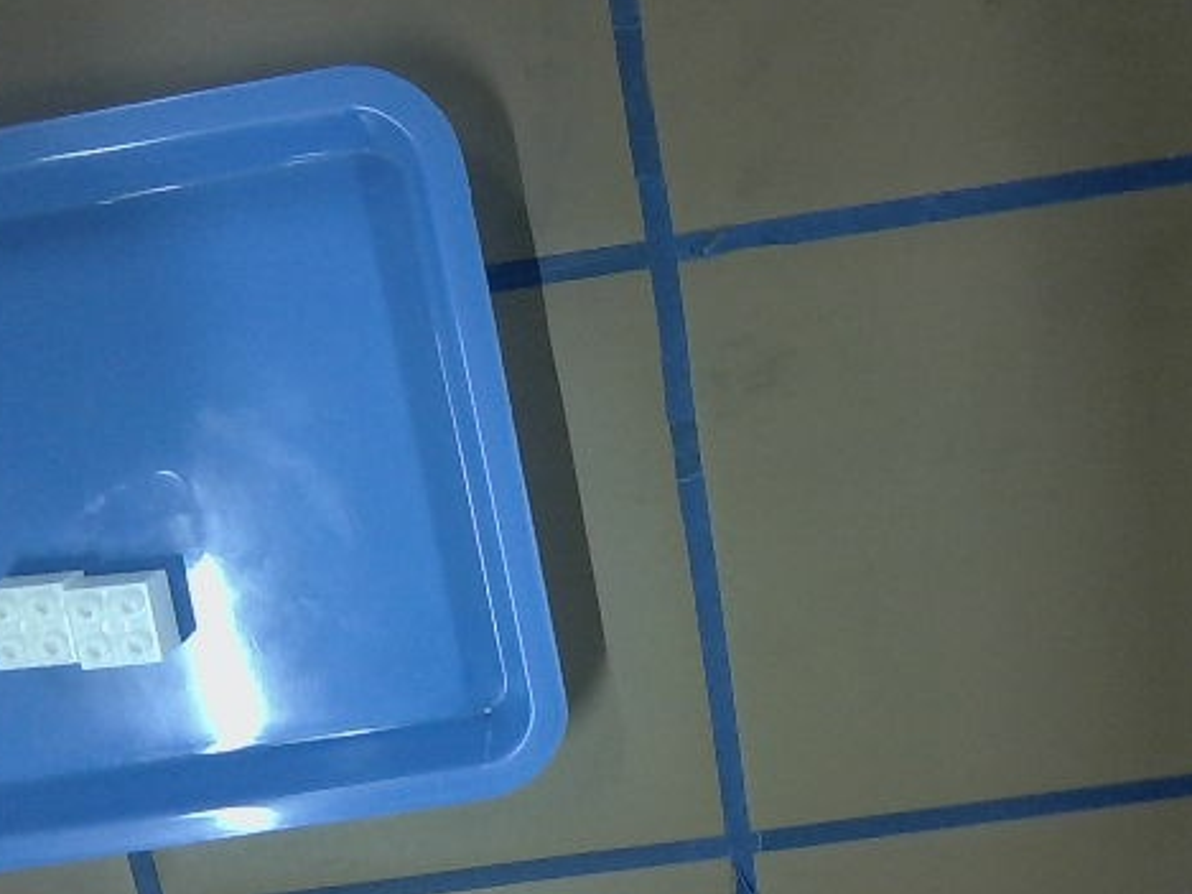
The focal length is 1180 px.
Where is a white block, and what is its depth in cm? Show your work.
Pixel: (123, 625)
Edges: (116, 575), (126, 666)
Size in pixels = √((126 − 116)² + (666 − 575)²) = 92 px
Real size ≈ 3.5 cm
Distance from the camera = focal length × real size / size in pixels = 1180 × 3.5 / 92 = 44.9 cm
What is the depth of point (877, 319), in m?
0.43
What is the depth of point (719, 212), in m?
0.42
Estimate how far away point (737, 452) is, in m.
0.45
